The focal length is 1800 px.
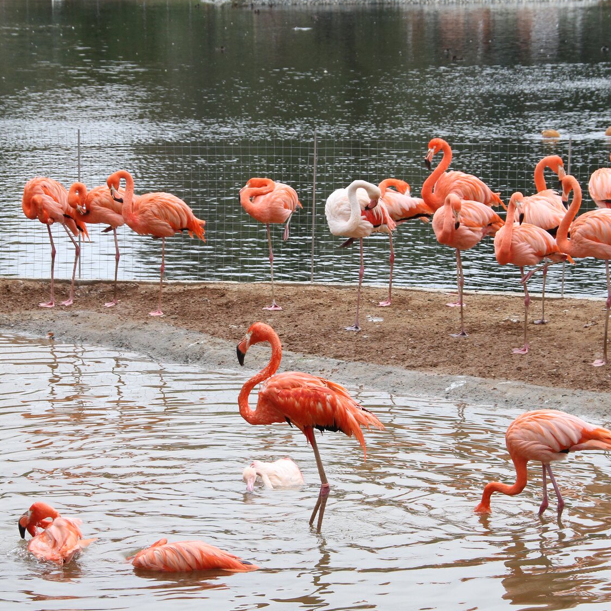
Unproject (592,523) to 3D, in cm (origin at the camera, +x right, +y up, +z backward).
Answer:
(178, -135, -1121)

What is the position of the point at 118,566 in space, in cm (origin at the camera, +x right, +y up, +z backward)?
(-106, -147, -1019)

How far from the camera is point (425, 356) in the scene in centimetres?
1766

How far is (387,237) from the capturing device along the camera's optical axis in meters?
32.6

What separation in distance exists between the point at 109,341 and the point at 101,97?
45548 mm

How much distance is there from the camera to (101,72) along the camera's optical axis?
76.9 meters

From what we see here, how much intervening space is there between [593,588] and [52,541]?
300 cm

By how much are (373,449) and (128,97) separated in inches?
2033

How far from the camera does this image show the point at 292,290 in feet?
72.3

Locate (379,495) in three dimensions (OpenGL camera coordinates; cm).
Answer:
(49, -126, -1201)

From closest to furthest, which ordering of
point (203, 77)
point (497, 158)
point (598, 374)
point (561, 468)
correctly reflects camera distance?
point (561, 468), point (598, 374), point (497, 158), point (203, 77)

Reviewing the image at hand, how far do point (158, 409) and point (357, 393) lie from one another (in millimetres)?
1972

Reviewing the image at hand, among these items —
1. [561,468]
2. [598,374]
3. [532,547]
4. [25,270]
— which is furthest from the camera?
[25,270]

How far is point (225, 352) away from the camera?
18.0 meters

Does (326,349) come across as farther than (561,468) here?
Yes

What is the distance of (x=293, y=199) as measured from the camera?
20692 millimetres

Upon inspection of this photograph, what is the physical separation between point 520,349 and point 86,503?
688 cm

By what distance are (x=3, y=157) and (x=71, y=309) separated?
2177cm

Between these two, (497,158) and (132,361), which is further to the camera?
(497,158)

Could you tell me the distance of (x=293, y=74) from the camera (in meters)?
75.8

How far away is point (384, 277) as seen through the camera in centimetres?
2693

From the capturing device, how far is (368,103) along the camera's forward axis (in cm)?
6138
